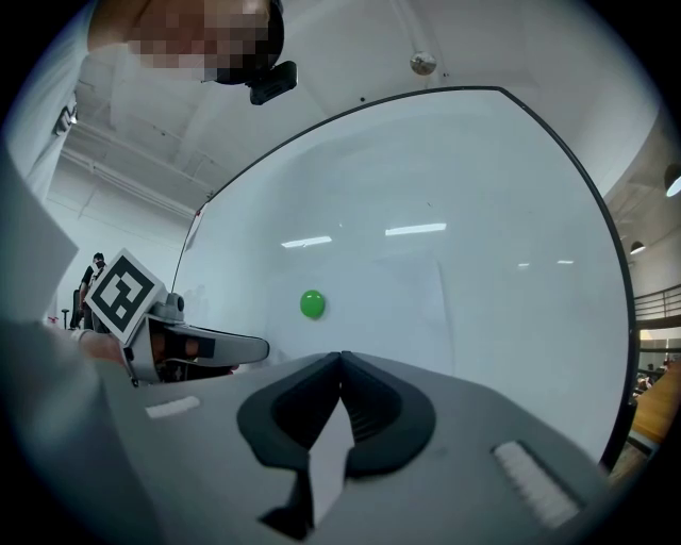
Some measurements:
Is point (450, 181) less than 10 in from the camera? (Y/N) -> Y
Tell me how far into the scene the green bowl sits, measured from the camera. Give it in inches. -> No green bowl in this image
Along the viewing direction, how far away is the magnet (inches)? -> 6.7
What distance separates point (292, 158) from the camera (inches)? -> 11.8
